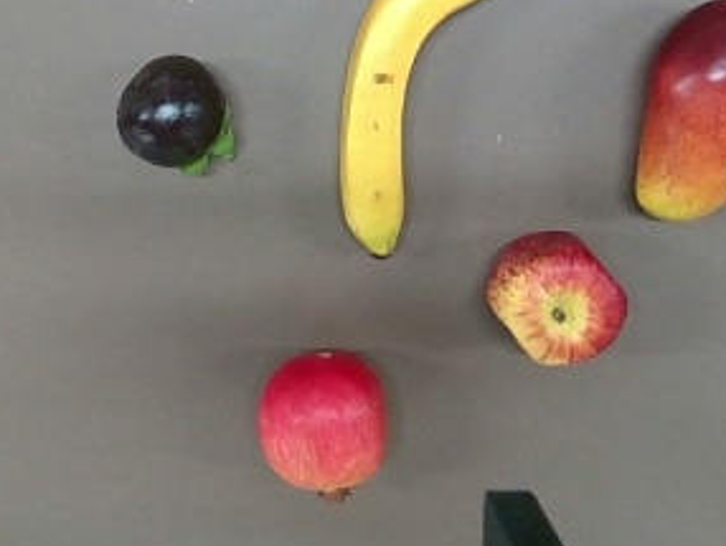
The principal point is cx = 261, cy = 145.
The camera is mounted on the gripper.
- Write the position of the apple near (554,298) relative to the camera as x, y, z, in cm, using the axes x right, y up, z backward.
= (15.5, -8.1, -52.1)
